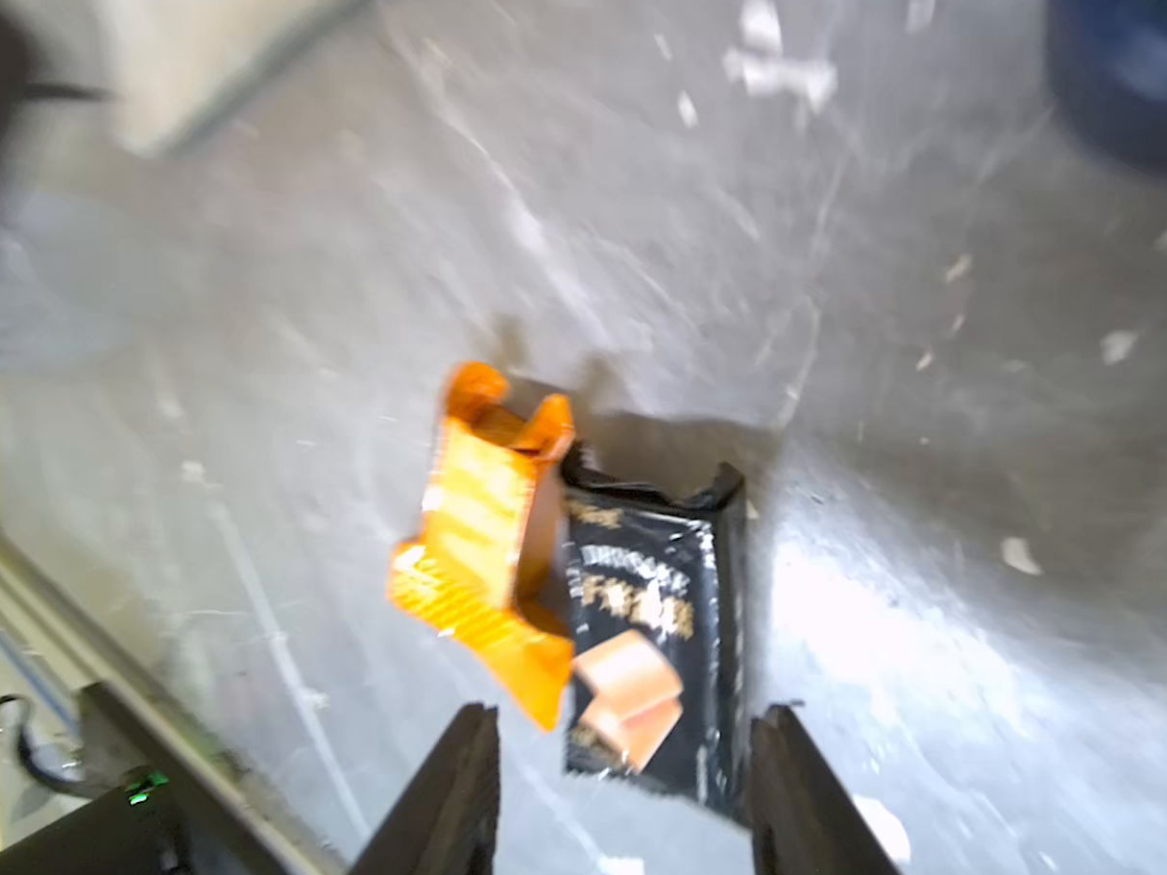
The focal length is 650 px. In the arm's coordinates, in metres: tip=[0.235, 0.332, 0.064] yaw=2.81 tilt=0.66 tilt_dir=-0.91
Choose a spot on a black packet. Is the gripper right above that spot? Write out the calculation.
Black packet: pixel (652, 588)
Where the gripper would land: (740, 596)
Error right in the image ≈ -0.019 m
Error up in the image ≈ -0.001 m
Image right, in the arm's axes = (cos(yaw), sin(yaw)) = (cos(2.81), sin(2.81)) = (-0.946, 0.326)
Image up, in the arm's axes = (-sin(yaw), cos(yaw)) = (-0.326, -0.946)
Move = error right * image right + error up * image up = -0.019 * (-0.946, 0.326) + (-0.001) * (-0.326, -0.946) = (0.018, -0.005) m
Goal = tip + move = (0.235, 0.332) + (0.018, -0.005) = (0.253, 0.327) m
Distance to move = sqrt(0.018^2 + (-0.005)^2) = 0.019 m
Lined up (within 0.02 m)? 0.019 < 0.02, so yes
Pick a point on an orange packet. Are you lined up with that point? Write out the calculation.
Orange packet: pixel (480, 549)
Where the gripper would land: (740, 596)
Error right in the image ≈ -0.067 m
Error up in the image ≈ -0.002 m
Image right, in the arm's axes = (cos(yaw), sin(yaw)) = (cos(2.81), sin(2.81)) = (-0.946, 0.326)
Image up, in the arm's axes = (-sin(yaw), cos(yaw)) = (-0.326, -0.946)
Move = error right * image right + error up * image up = -0.067 * (-0.946, 0.326) + (-0.002) * (-0.326, -0.946) = (0.064, -0.020) m
Goal = tip + move = (0.235, 0.332) + (0.064, -0.020) = (0.299, 0.312) m
Distance to move = sqrt(0.064^2 + (-0.020)^2) = 0.067 m
Lined up (within 0.02 m)? 0.067 >= 0.02, so no
